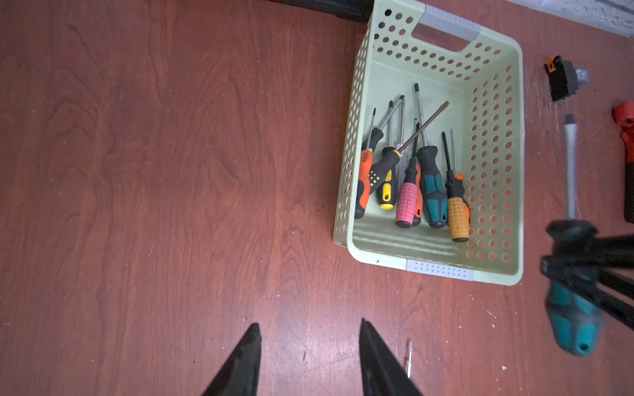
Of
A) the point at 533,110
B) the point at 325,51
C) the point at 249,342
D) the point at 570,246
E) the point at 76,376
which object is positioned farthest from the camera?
the point at 533,110

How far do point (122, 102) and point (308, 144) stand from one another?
0.24 m

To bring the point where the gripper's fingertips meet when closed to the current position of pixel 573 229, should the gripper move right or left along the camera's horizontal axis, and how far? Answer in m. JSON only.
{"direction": "right", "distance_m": 0.205}

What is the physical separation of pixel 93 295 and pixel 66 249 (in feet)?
0.18

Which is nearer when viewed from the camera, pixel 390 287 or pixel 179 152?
pixel 179 152

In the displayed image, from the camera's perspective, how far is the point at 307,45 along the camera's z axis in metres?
0.33

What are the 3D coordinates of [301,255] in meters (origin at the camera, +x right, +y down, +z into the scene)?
(-0.016, 0.066, 0.289)

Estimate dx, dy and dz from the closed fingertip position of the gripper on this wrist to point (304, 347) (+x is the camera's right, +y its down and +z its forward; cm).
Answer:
(-1.1, 11.9, 17.8)

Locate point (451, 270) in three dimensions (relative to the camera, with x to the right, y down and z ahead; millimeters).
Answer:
(145, 68, 233)

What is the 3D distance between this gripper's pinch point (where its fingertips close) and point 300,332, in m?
0.21

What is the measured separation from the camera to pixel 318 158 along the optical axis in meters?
0.31

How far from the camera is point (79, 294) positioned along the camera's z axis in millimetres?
238

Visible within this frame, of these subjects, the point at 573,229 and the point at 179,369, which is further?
the point at 179,369

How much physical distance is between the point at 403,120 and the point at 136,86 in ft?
1.20

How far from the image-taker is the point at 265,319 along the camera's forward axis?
0.27 m

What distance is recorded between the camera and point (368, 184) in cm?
26.4

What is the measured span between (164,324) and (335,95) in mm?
351

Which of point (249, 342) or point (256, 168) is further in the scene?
point (256, 168)

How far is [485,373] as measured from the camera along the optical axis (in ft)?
1.03

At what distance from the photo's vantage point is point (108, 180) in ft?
0.85

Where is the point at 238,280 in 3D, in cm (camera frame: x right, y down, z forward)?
(-9.2, 9.1, 27.1)

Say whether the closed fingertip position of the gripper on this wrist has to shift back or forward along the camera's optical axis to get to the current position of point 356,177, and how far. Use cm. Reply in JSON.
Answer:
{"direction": "forward", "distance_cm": 13.7}

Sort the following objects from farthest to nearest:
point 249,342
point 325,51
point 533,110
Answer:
point 533,110
point 325,51
point 249,342

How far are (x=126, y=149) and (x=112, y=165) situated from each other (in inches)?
0.93

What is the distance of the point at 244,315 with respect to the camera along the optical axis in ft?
0.87

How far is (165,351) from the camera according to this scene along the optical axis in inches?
9.69

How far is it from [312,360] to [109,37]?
1.507 feet
